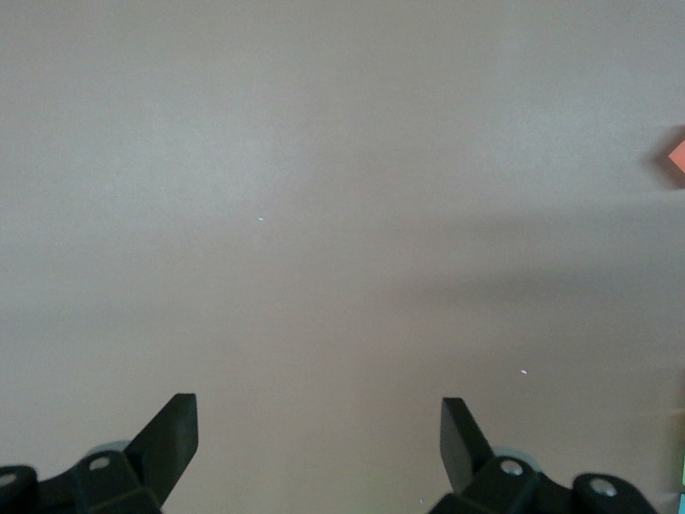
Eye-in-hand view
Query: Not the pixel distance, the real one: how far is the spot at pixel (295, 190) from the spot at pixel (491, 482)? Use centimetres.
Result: The spot at pixel (491, 482) lies at a distance from the spot at pixel (295, 190) of about 49.9 centimetres.
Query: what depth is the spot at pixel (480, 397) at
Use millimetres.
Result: The spot at pixel (480, 397) appears at a camera distance of 612 millimetres.
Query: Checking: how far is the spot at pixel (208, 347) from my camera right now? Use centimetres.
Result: From the lens, the spot at pixel (208, 347) is about 60.6 centimetres away.
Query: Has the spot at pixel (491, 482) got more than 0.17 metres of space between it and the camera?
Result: no
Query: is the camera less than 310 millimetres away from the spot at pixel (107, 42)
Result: no
